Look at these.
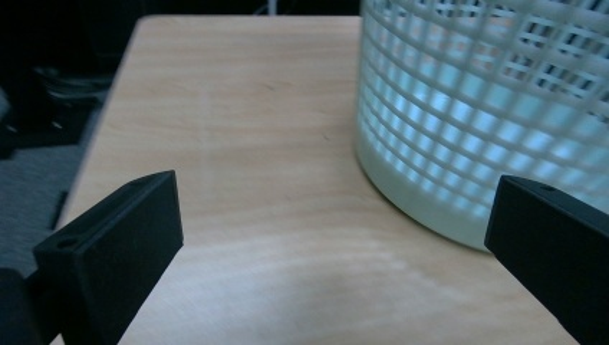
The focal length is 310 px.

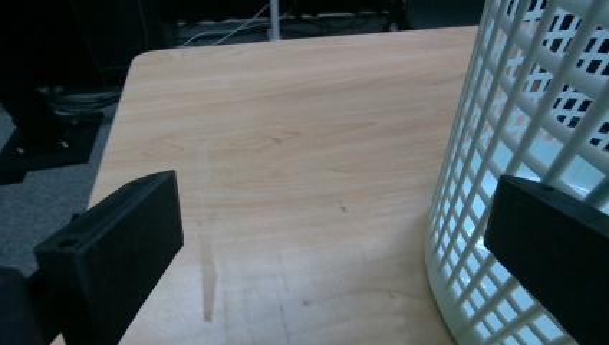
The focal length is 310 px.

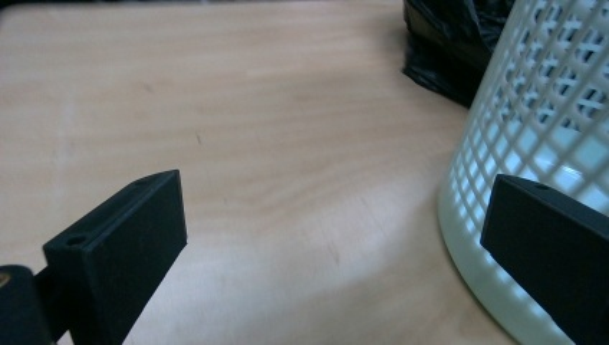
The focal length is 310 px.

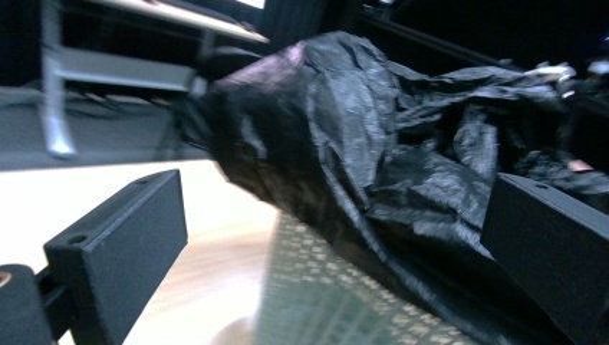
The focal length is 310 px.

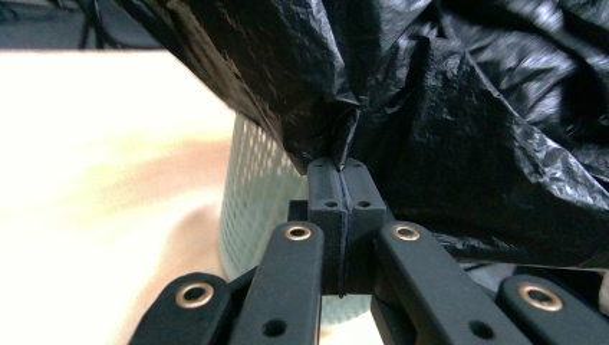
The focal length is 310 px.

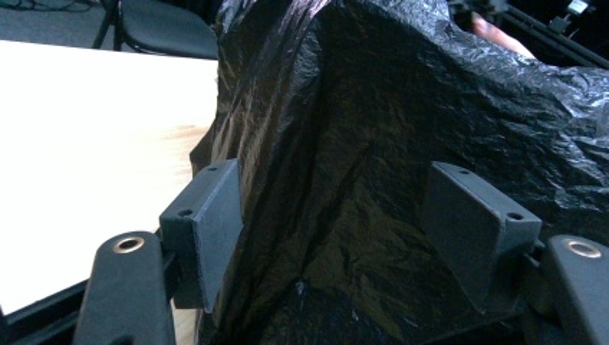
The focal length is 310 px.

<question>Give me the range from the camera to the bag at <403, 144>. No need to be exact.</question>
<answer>13 cm</answer>
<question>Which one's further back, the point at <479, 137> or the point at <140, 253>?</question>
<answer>The point at <479, 137></answer>
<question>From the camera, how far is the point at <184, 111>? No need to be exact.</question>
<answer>46 cm</answer>
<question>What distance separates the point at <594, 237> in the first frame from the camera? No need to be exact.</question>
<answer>6 cm</answer>
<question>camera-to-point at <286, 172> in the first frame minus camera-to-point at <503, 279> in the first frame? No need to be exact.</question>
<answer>5 cm</answer>
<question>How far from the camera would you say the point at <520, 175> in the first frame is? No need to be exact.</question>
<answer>13 cm</answer>
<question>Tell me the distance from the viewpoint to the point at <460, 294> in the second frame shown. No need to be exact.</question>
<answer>15 cm</answer>
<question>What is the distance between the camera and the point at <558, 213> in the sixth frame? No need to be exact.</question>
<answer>10 cm</answer>
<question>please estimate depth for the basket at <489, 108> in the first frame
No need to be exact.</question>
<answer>13 cm</answer>
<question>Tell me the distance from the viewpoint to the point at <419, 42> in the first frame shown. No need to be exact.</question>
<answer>14 cm</answer>
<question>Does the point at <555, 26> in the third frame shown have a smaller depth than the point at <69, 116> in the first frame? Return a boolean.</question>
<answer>True</answer>
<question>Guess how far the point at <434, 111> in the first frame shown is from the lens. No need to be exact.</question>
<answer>14 cm</answer>
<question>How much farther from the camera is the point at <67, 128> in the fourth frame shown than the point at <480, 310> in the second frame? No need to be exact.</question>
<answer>142 cm</answer>
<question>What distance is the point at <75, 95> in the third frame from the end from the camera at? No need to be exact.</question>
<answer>183 cm</answer>
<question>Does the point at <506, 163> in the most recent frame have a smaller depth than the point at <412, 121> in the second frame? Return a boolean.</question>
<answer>True</answer>
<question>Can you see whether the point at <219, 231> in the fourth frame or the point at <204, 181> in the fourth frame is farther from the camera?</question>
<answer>The point at <204, 181> in the fourth frame</answer>
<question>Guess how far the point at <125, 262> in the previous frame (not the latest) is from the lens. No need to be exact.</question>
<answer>27 cm</answer>
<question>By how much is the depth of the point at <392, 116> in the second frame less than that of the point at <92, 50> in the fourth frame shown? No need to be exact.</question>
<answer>134 cm</answer>
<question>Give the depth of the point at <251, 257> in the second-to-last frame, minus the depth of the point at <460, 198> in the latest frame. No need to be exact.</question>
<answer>15 cm</answer>
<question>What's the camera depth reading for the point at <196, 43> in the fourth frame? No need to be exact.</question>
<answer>191 cm</answer>
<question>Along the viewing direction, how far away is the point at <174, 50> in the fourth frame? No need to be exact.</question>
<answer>187 cm</answer>
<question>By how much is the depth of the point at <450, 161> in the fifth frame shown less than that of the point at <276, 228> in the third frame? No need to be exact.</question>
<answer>6 cm</answer>
